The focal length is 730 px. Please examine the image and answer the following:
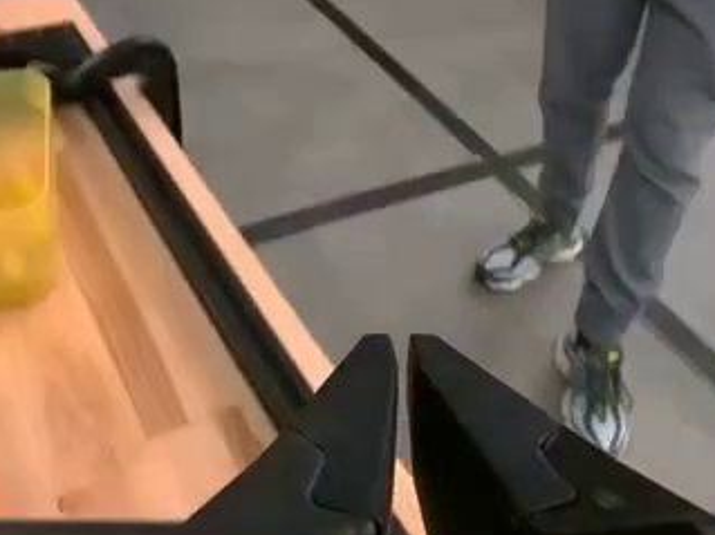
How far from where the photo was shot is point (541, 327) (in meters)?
1.528

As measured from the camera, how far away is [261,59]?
7.302 feet

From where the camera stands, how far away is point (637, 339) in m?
1.555

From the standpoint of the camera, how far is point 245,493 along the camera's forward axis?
62 mm

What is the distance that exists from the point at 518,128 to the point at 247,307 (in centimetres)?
183.4

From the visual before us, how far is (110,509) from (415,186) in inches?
61.91

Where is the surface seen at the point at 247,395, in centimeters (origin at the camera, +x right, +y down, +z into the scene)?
(-5.3, 6.1, 35.1)

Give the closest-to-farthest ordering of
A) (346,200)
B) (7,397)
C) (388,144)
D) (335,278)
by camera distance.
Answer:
(7,397) → (335,278) → (346,200) → (388,144)

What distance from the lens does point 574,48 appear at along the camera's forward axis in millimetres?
1262

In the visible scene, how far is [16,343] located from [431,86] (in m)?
1.975

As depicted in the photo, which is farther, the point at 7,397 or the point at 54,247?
the point at 54,247

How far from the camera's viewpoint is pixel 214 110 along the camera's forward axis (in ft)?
6.537

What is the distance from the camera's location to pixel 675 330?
1.583m

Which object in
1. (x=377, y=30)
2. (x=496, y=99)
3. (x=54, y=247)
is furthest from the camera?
(x=377, y=30)

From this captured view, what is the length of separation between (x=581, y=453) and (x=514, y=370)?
1412 mm

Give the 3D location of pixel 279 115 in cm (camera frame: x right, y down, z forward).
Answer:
(-21.8, -42.1, 200.6)

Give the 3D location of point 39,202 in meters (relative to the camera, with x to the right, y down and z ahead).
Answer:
(-0.152, -0.031, 0.344)

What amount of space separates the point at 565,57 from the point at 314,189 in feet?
2.343

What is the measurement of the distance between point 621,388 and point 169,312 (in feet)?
3.966

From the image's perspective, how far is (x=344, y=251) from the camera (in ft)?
5.349

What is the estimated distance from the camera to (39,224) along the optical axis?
13.85 inches

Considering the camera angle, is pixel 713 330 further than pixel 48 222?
Yes

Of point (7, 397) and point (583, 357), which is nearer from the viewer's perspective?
point (7, 397)
